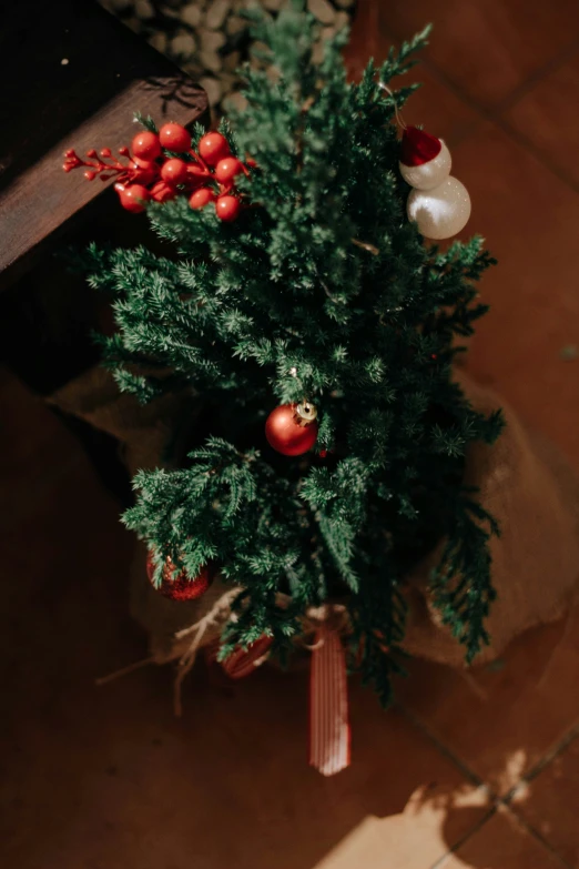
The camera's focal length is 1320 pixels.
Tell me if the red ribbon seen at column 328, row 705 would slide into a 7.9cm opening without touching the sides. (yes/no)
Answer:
yes
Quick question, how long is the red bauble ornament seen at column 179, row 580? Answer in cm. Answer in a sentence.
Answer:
Taking its longest dimension, the red bauble ornament seen at column 179, row 580 measures about 4.8cm.
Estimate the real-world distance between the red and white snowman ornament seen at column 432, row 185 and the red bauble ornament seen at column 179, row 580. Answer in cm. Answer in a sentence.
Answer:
As the crow flies, the red and white snowman ornament seen at column 432, row 185 to the red bauble ornament seen at column 179, row 580 is 35.5cm.
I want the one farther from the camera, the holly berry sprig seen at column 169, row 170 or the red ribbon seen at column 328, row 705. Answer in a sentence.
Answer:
In terms of distance to the camera, between the holly berry sprig seen at column 169, row 170 and the red ribbon seen at column 328, row 705 the larger belongs to the red ribbon.
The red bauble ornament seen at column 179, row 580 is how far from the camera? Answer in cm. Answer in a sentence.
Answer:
Relative to the camera, the red bauble ornament seen at column 179, row 580 sits at a depth of 100.7cm.
